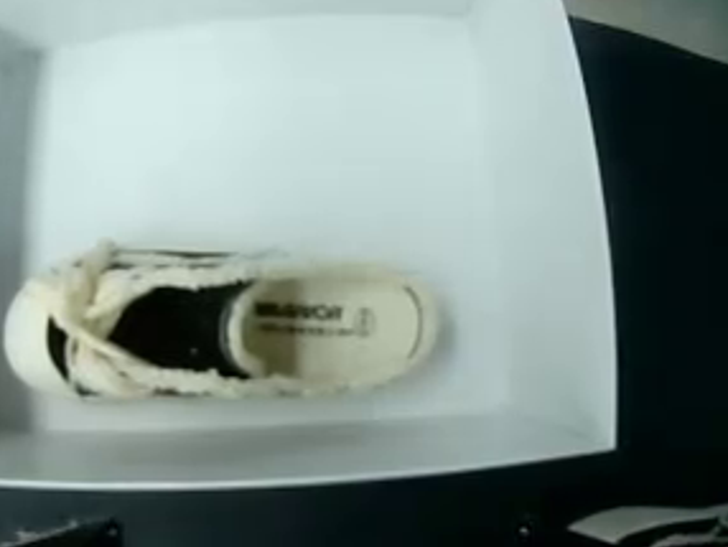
Prompt: how much behind pixel (143,540) is pixel (309,16)
In centimeters, please.
Response: roughly 5.4 centimeters

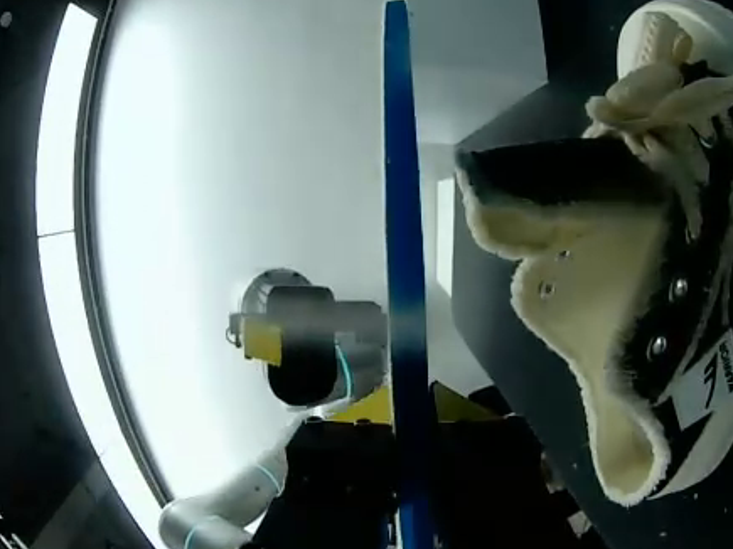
Prompt: how much behind pixel (609,445) is pixel (285,10)
In centimeters, please.
Response: roughly 119.3 centimeters

